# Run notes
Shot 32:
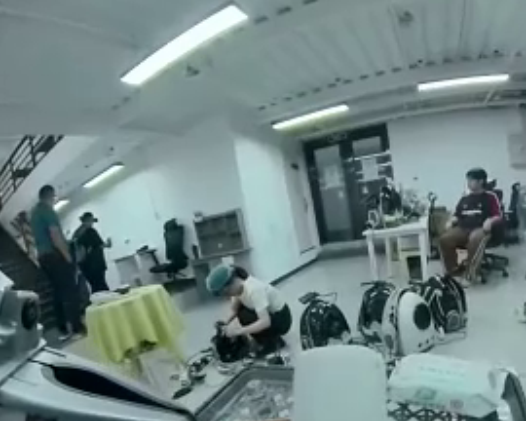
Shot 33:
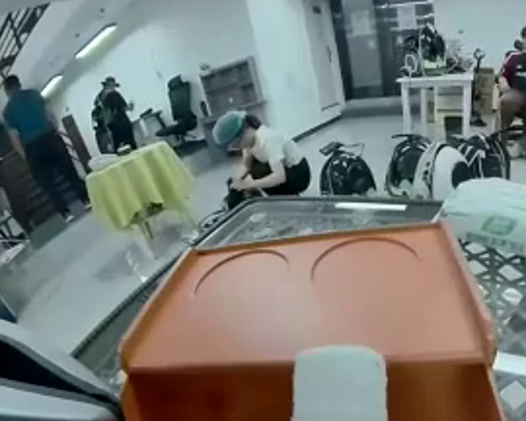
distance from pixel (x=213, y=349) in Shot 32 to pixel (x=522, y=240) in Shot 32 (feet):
17.2
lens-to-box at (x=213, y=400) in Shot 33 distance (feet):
0.6
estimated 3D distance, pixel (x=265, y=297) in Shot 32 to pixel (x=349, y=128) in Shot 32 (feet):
13.5
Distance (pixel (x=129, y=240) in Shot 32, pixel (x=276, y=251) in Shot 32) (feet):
9.0
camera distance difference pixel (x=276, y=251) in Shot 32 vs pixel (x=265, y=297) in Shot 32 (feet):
8.9
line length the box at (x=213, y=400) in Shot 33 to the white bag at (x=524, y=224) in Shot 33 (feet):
1.1
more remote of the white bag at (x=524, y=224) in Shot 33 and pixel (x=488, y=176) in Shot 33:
pixel (x=488, y=176) in Shot 33
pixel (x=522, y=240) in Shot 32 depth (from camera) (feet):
12.8
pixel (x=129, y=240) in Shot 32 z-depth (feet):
18.0
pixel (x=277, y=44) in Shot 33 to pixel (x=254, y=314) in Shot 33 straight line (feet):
15.5
